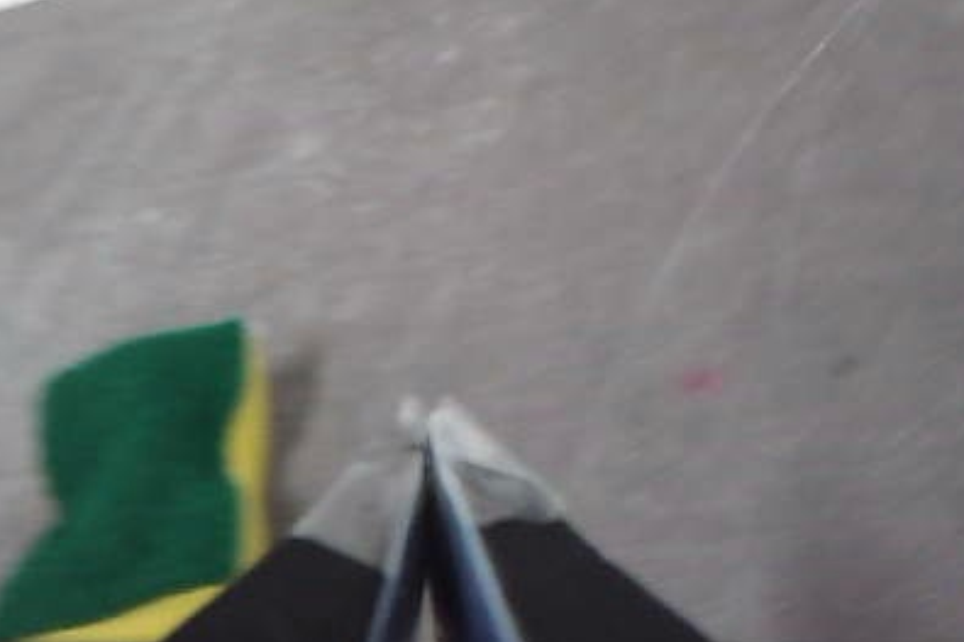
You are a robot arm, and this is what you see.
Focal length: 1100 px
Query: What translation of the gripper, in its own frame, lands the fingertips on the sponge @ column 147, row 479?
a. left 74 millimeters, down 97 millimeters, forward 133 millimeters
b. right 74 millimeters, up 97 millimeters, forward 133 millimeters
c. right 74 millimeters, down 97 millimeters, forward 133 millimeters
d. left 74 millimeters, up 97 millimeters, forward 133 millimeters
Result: a
